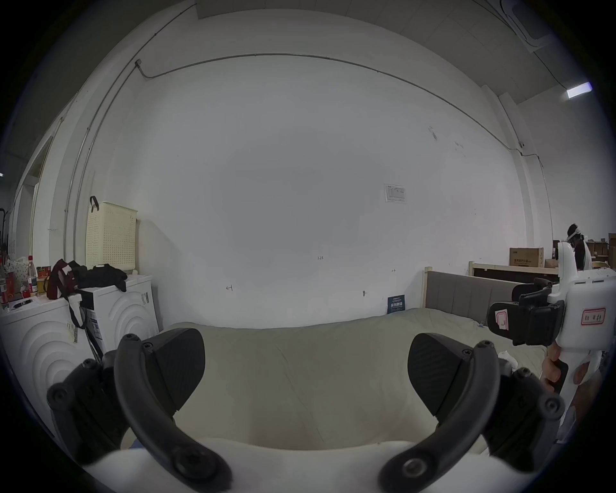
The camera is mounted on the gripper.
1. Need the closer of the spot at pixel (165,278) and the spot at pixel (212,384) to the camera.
spot at pixel (212,384)
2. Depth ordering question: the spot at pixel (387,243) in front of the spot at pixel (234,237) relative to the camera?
No
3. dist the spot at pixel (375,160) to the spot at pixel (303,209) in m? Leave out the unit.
0.78
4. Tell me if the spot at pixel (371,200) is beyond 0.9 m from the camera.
Yes
